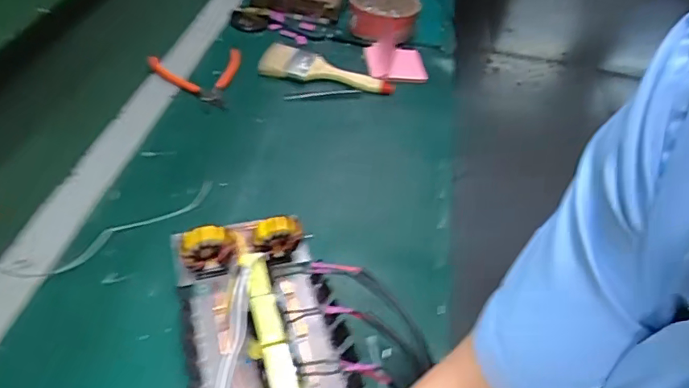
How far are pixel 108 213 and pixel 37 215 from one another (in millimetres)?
70

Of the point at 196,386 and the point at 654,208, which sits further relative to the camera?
the point at 196,386

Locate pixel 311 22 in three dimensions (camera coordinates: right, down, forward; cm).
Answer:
(-7.1, -37.3, 108.8)

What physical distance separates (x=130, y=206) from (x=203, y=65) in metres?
0.286

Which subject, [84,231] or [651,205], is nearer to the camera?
[651,205]

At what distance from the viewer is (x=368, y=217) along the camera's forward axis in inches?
23.90

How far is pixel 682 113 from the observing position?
0.183m

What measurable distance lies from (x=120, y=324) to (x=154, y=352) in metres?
0.044

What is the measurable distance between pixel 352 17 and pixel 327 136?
0.534 meters

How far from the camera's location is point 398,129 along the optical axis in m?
0.724

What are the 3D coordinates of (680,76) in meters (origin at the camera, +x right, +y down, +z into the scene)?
(0.126, -0.044, 0.188)

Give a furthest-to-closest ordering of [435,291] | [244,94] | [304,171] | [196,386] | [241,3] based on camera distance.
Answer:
[241,3] > [244,94] > [304,171] > [435,291] > [196,386]

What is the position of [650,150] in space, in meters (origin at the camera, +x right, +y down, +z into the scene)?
(0.120, -0.017, 0.197)

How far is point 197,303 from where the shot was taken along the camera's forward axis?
1.537ft

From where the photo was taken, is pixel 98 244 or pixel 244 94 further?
pixel 244 94

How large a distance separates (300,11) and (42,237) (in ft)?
2.332

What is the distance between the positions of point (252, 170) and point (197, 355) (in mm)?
251

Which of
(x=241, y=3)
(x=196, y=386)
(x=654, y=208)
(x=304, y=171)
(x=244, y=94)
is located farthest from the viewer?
(x=241, y=3)

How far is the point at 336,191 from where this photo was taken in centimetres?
63.2

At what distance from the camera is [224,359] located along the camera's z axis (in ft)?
1.408

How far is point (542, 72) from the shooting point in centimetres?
251.9

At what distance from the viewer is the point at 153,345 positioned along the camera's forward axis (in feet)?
1.463

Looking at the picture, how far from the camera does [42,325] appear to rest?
1.440 feet
